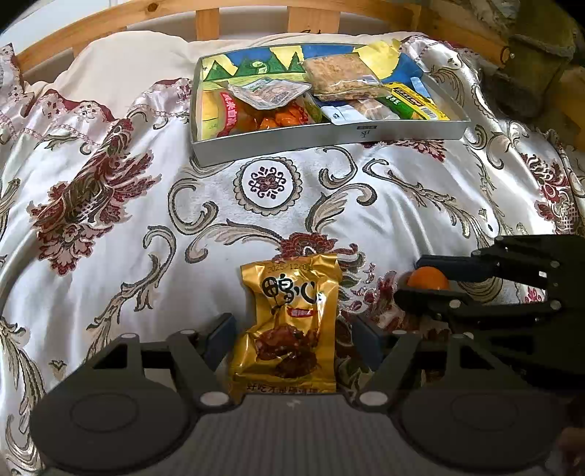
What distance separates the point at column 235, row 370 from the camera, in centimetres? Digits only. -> 13.9
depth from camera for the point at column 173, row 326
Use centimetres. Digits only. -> 15.3
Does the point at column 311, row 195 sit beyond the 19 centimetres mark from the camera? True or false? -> True
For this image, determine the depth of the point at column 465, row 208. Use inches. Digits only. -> 8.9
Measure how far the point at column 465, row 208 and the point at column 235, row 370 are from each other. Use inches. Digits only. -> 9.6
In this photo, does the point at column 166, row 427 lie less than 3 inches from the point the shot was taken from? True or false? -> True
